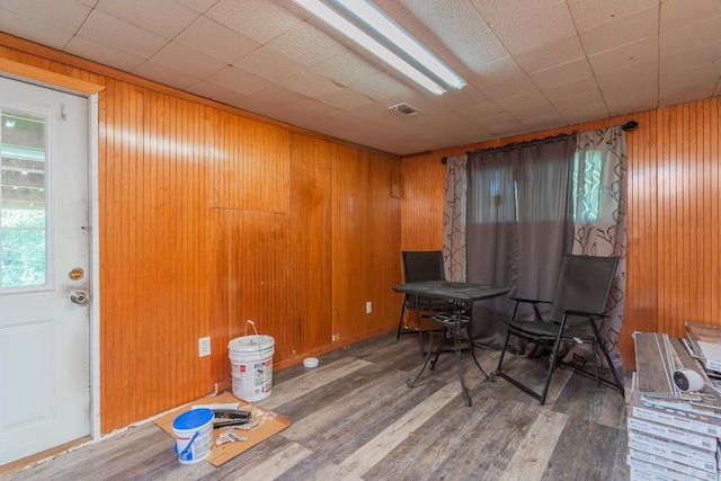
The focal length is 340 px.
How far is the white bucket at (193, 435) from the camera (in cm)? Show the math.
Edge pixels: (193, 408), (193, 464)
True size ≈ 31.2 cm
Apparent size = 464 − 408 = 56 px
Distance from the camera = focal length × true size / apparent size = 340 × 31.2 / 56 = 189.4 cm
